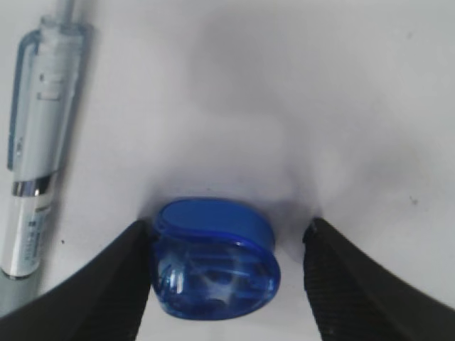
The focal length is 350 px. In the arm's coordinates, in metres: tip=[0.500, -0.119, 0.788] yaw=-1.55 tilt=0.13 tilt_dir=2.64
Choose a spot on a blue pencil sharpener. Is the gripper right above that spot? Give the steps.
Blue pencil sharpener: at (214, 259)
Spot straight below the gripper: (225, 230)
Gap right in the image ~ -0.002 m
Gap up in the image ~ 0.008 m (as if seen from straight overhead; perspective puts the point's pixel below the landing spot)
Image right, in the arm's axes = (cos(yaw), sin(yaw)) = (cos(-1.55), sin(-1.55)) = (0.021, -1.000)
Image up, in the arm's axes = (-sin(yaw), cos(yaw)) = (1.000, 0.021)
Move = gap right * image right + gap up * image up = -0.002 * (0.021, -1.000) + 0.008 * (1.000, 0.021) = (0.008, 0.002) m
Target = tip + move = (0.500, -0.119) + (0.008, 0.002) = (0.508, -0.117) m
Length of the move = sqrt(0.008**2 + 0.002**2) = 0.008 m
Lined up (within 0.02 m)? 0.008 < 0.02, so yes
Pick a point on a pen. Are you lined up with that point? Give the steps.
Pen: at (35, 163)
Spot straight below the gripper: (225, 230)
Gap right in the image ~ -0.052 m
Gap up in the image ~ 0.031 m
Image right, in the arm's axes = (cos(yaw), sin(yaw)) = (cos(-1.55), sin(-1.55)) = (0.021, -1.000)
Image up, in the arm's axes = (-sin(yaw), cos(yaw)) = (1.000, 0.021)
Move = gap right * image right + gap up * image up = -0.052 * (0.021, -1.000) + 0.031 * (1.000, 0.021) = (0.030, 0.053) m
Target = tip + move = (0.500, -0.119) + (0.030, 0.053) = (0.530, -0.066) m
Length of the move = sqrt(0.030**2 + 0.053**2) = 0.061 m
Lined up (within 0.02 m)? 0.061 >= 0.02, so no
